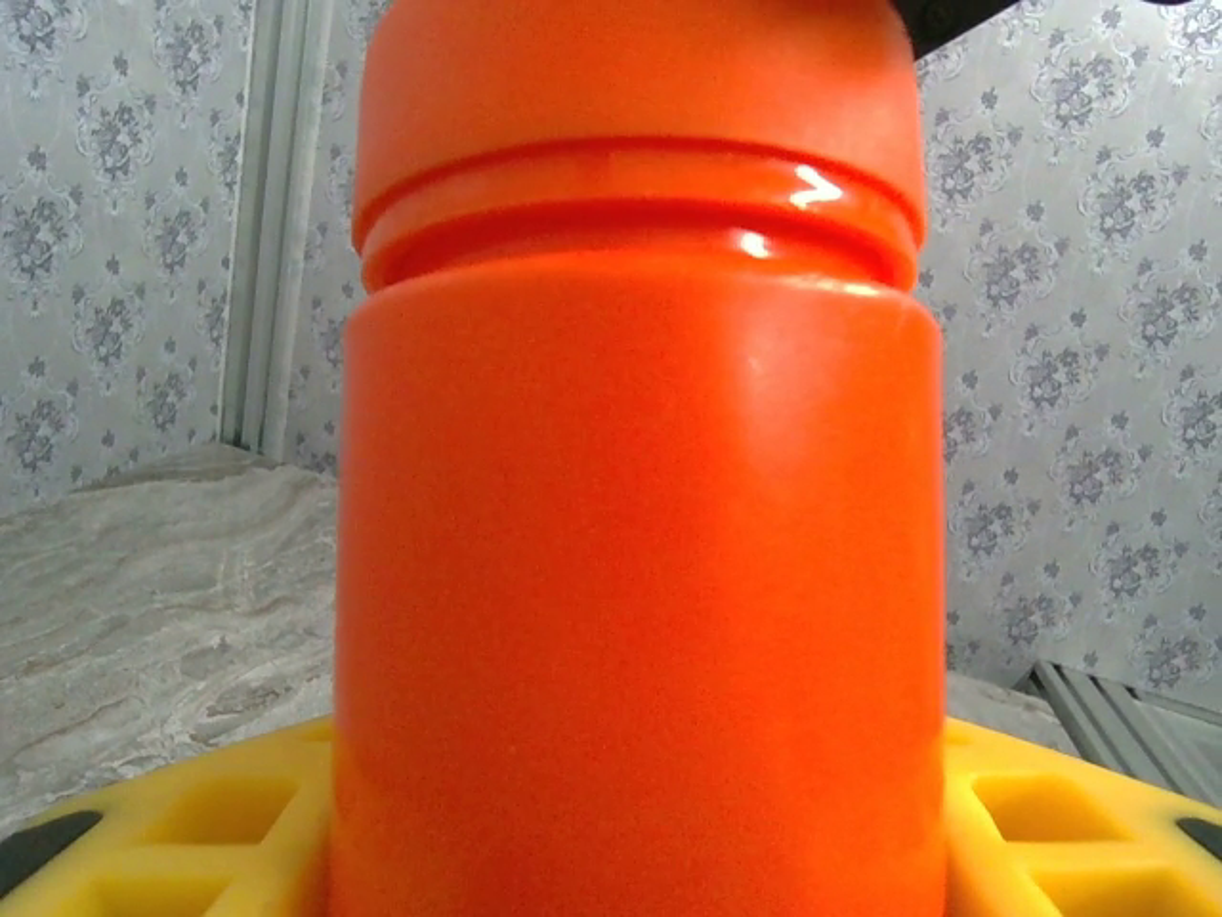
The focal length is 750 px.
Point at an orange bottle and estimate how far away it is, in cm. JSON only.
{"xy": [642, 610], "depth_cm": 4.9}
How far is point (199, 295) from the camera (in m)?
0.607
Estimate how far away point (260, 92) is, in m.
0.598
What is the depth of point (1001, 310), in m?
0.567
